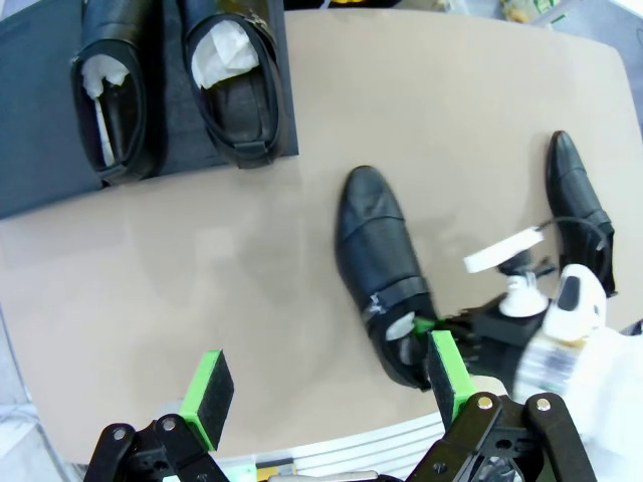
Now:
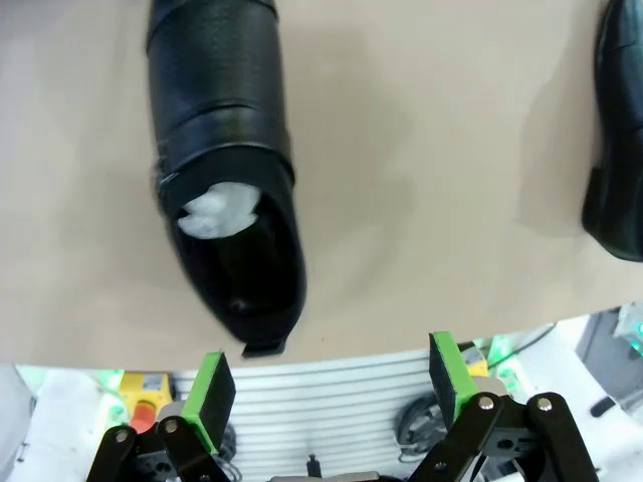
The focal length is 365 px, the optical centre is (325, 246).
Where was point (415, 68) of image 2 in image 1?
[452, 233]
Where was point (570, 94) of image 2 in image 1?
[535, 218]
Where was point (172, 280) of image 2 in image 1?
[335, 374]
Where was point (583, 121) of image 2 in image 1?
[547, 230]
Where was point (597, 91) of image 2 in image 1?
[552, 209]
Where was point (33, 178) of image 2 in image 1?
[238, 319]
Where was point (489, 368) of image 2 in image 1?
hidden
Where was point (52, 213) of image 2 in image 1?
[252, 341]
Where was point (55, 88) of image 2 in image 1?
[256, 263]
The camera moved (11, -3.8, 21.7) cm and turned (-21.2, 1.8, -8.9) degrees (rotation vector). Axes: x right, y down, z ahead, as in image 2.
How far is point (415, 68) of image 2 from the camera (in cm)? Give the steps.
In image 1: (452, 233)
Lens distortion: too large to triangulate
Depth by eye: about 23.4 cm
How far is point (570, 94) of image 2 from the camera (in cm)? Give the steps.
In image 1: (535, 218)
Lens distortion: too large to triangulate
Depth by eye: about 25.5 cm
